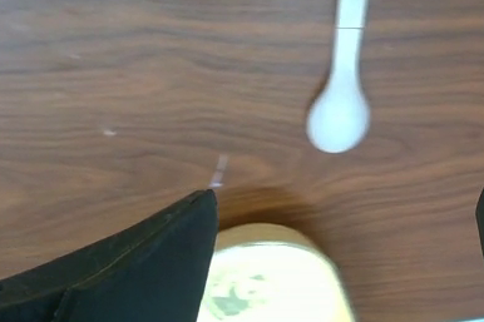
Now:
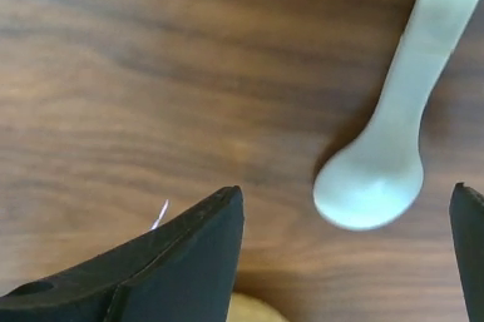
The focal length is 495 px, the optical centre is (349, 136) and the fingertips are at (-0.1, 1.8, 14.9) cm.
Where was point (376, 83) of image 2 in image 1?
[328, 55]
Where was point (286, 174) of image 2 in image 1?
[290, 122]
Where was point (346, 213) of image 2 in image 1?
[330, 143]
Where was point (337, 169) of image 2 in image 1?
[318, 114]
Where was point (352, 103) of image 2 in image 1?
[318, 69]
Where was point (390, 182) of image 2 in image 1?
[351, 118]
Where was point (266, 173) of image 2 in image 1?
[278, 124]
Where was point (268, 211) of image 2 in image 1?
[283, 152]
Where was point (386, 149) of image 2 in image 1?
[344, 96]
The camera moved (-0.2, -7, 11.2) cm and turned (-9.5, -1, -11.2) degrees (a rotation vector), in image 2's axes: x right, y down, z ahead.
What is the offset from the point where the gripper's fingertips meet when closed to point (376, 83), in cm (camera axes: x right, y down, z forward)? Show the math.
Match in image 1: (328, 55)
Lens distortion: small
Corrected for the turn = (328, 55) rotated by (9.5, 1, 11.2) degrees = (361, -34)
Shift in y = -34 - 83 = -117 px
Pixels from centre = -34 - 136 = -170 px
Depth = (focal length * move down - pixels from centre * move ahead) / shift = (495 * (-7) - (-170) * 11.2) / (-117) = (-3465 - (-1904)) / (-117) = -1561 / (-117) = 13.3 cm
Right of the camera = (x - centre x) * depth / focal length = (376 - 349) * 13.3 / 495 = 0.7 cm
Down from the camera = (y - centre y) * depth / focal length = (83 - 136) * 13.3 / 495 = -1.4 cm
Offset = (right, down, depth) - fingertips = (0.7, -1.4, 13.3) - (-0.1, 1.8, 14.9) = (0.8, -3.2, -1.6) cm
Is that point where the fingertips would close? no
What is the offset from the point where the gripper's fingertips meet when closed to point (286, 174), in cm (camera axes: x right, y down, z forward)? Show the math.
Match in image 1: (290, 122)
Lens distortion: small
Corrected for the turn = (290, 122) rotated by (9.5, 1, 11.2) degrees = (310, 29)
Shift in y = 29 - 174 = -145 px
Pixels from centre = 29 - 136 = -107 px
Depth = (focal length * move down - pixels from centre * move ahead) / shift = (495 * (-7) - (-107) * 11.2) / (-145) = (-3465 - (-1198.4)) / (-145) = -2266.6 / (-145) = 15.6 cm
Right of the camera = (x - centre x) * depth / focal length = (286 - 349) * 15.6 / 495 = -2.0 cm
Down from the camera = (y - centre y) * depth / focal length = (174 - 136) * 15.6 / 495 = 1.2 cm
Offset = (right, down, depth) - fingertips = (-2.0, 1.2, 15.6) - (-0.1, 1.8, 14.9) = (-1.9, -0.6, 0.7) cm
Is that point where the fingertips would close? maybe
